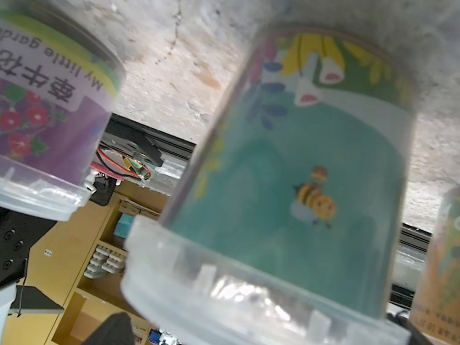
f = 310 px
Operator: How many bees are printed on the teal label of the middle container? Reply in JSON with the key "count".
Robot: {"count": 1}
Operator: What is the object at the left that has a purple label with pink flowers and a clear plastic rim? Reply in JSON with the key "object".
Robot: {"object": "plant-growing can"}
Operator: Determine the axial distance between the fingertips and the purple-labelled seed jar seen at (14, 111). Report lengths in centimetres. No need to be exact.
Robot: 4
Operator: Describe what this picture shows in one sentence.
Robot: Several colourfully labelled cans with clear plastic rims appear at a tilted angle against a mottled grey surface, with wires and wooden shelving in the background.
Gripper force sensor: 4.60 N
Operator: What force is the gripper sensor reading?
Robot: 4.60 N
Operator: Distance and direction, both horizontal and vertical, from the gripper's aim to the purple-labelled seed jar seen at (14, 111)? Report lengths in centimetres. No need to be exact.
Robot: 8 to the left, 6 up
